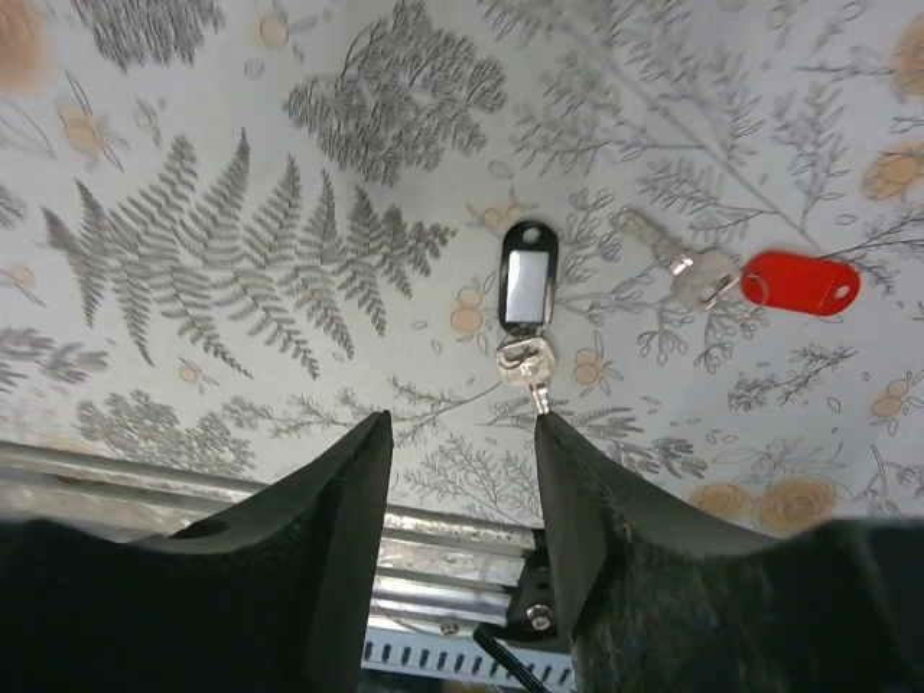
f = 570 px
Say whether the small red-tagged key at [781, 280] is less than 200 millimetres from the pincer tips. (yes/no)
yes

